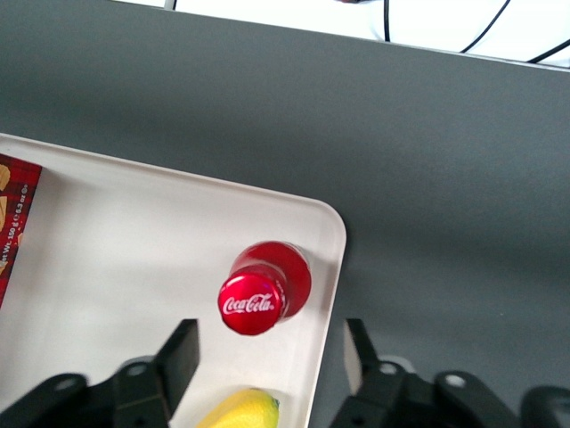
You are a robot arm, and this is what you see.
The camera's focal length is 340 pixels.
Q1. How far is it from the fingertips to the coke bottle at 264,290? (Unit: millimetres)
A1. about 27 millimetres

